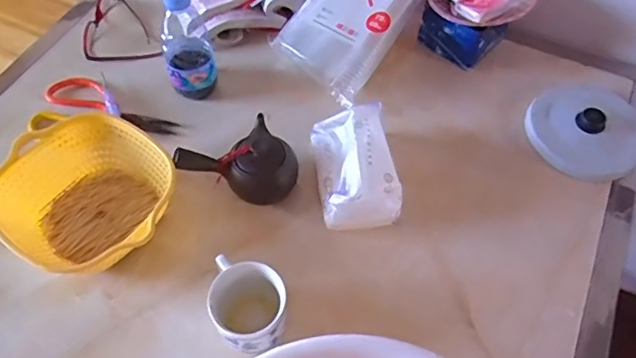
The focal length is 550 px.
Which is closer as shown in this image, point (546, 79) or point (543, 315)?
point (543, 315)

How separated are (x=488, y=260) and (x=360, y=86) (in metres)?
0.278

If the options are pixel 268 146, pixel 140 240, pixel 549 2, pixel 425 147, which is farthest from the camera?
pixel 549 2

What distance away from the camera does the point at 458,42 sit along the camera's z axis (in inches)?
30.45

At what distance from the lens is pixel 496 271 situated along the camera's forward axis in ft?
2.086

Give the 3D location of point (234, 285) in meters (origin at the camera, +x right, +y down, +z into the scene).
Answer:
(-0.084, 0.108, 0.555)

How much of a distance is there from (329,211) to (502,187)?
0.239 meters

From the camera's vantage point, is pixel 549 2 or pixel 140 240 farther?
pixel 549 2

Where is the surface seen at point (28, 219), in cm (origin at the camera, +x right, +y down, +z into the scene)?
(-33.3, 4.7, 63.4)

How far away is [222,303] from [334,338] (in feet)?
0.425

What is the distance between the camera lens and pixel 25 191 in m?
0.631

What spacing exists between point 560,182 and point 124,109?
0.583 m

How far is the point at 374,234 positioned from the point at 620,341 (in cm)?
80.6

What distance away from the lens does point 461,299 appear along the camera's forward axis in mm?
611

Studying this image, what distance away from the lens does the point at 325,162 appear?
0.677 meters

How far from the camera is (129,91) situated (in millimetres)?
752

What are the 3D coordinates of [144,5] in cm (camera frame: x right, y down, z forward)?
(-26.8, -26.9, 85.1)

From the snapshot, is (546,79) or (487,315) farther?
(546,79)

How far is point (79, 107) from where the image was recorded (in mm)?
743

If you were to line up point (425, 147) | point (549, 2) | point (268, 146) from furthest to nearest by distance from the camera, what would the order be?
1. point (549, 2)
2. point (425, 147)
3. point (268, 146)

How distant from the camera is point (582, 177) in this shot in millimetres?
696

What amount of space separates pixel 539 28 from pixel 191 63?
518mm

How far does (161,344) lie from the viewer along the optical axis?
1.928 ft
